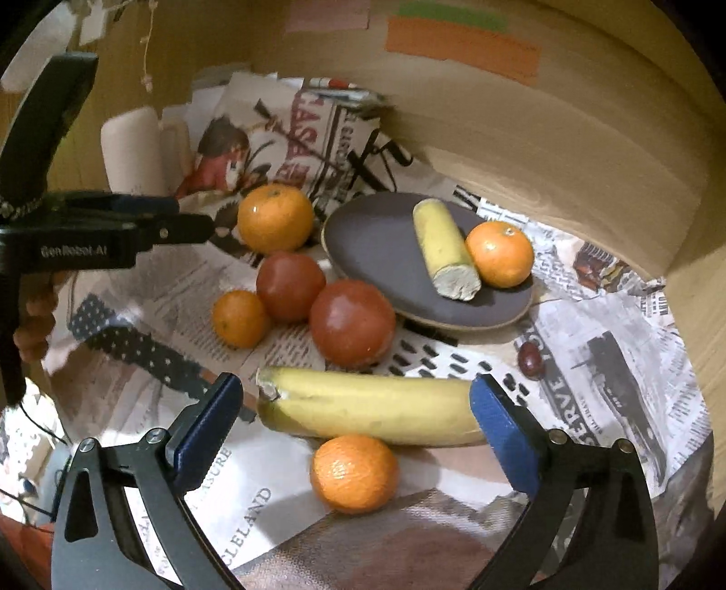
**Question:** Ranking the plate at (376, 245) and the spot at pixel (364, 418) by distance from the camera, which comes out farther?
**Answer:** the plate at (376, 245)

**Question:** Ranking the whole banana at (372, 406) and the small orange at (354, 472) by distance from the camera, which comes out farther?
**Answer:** the whole banana

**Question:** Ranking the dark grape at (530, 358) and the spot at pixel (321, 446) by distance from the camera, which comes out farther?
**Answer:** the dark grape at (530, 358)

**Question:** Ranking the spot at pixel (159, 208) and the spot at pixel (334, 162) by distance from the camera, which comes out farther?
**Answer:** the spot at pixel (334, 162)

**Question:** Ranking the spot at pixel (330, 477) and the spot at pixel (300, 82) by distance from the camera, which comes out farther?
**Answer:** the spot at pixel (300, 82)

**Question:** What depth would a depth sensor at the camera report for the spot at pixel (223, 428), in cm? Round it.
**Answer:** approx. 8 cm

